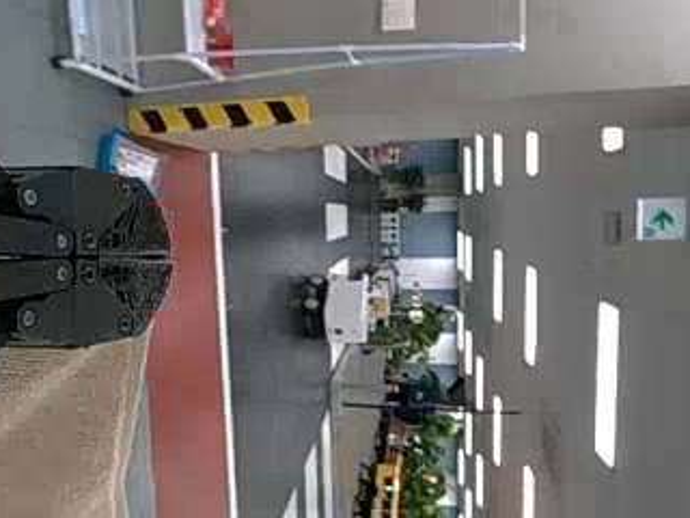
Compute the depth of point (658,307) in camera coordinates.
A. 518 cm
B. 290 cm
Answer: B. 290 cm
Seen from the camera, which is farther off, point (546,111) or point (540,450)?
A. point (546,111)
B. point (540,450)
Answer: B. point (540,450)
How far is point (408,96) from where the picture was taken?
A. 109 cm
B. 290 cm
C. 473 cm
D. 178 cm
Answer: D. 178 cm
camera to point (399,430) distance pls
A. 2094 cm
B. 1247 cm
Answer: B. 1247 cm
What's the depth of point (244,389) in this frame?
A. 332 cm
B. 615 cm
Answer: A. 332 cm
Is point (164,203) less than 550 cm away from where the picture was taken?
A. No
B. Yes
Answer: B. Yes
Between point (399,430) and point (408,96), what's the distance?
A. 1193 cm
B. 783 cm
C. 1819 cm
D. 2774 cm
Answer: A. 1193 cm
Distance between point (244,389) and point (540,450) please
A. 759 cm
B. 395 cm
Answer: B. 395 cm
